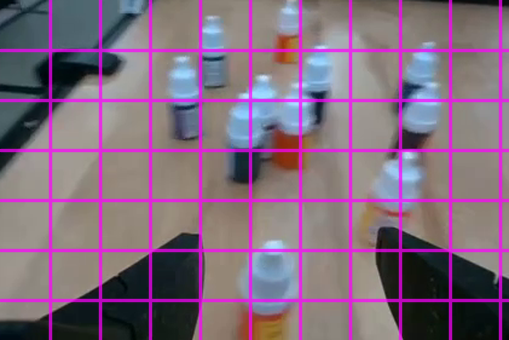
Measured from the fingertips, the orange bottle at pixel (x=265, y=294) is 2.6cm away.
